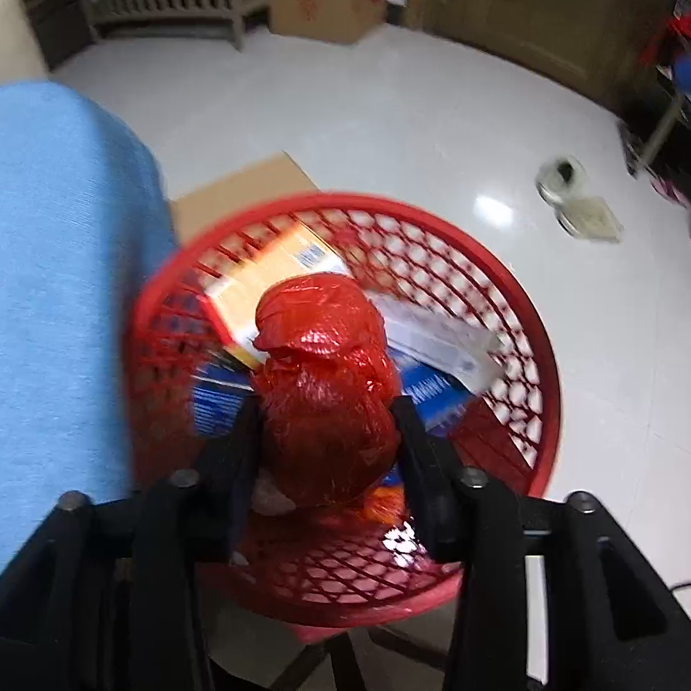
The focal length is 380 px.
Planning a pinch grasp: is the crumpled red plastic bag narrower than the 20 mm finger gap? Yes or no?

no

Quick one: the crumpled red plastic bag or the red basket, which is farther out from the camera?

the red basket

